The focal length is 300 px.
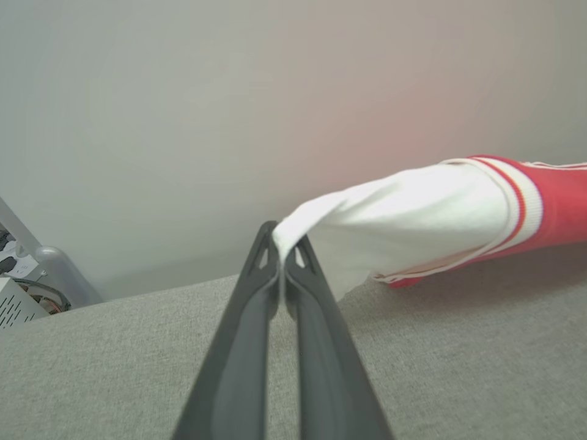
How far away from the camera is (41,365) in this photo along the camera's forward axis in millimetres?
188

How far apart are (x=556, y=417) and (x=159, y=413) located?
8.26 inches

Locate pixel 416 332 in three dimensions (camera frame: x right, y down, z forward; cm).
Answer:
(7.8, 7.2, 19.8)

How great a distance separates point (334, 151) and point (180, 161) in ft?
0.66

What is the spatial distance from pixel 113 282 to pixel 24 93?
31.6 centimetres

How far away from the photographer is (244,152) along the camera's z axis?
37.1 cm

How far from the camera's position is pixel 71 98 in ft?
0.92

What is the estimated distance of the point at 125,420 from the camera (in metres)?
0.16

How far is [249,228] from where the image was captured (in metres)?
0.46

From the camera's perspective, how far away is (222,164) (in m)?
0.38

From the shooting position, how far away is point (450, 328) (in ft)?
0.65

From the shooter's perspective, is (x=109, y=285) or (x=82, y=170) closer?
(x=82, y=170)

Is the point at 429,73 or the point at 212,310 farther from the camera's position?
the point at 429,73

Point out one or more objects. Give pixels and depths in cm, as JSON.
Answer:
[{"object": "garment", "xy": [581, 198], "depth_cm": 17.5}]

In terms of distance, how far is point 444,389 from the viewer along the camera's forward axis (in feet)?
0.56

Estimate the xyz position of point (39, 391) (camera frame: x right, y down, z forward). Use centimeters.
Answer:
(-16.0, 10.9, 17.2)

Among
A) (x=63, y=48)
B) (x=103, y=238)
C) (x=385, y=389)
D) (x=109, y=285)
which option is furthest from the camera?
(x=109, y=285)

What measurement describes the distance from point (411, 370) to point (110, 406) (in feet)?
0.58
